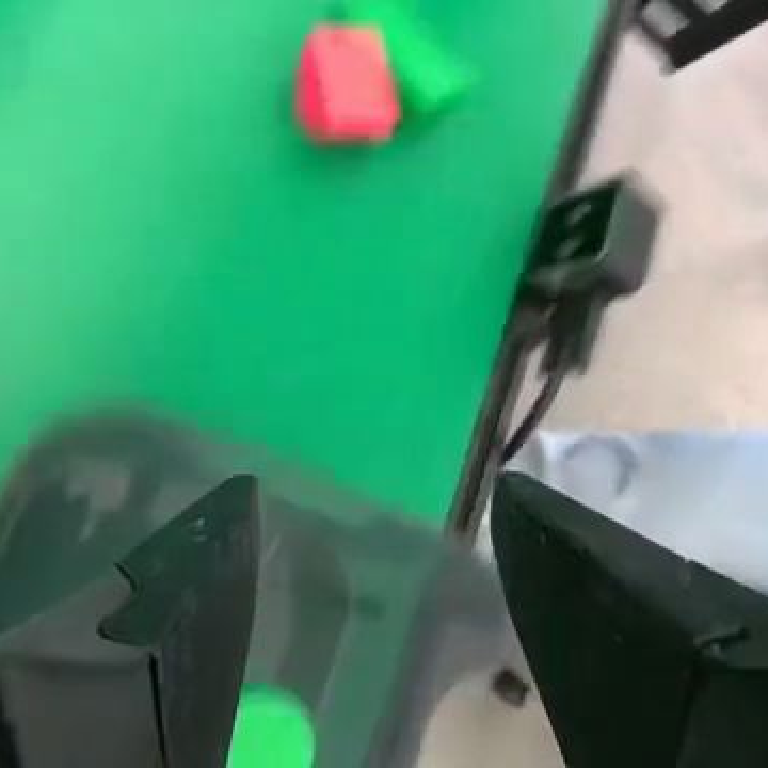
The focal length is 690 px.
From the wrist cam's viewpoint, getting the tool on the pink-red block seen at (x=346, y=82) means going up.
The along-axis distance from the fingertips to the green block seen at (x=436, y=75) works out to 20.2 centimetres.
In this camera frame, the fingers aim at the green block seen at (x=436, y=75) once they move up.
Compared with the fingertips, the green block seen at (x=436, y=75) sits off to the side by 4.0 centimetres right.
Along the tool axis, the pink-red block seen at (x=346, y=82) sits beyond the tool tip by 18.6 centimetres.
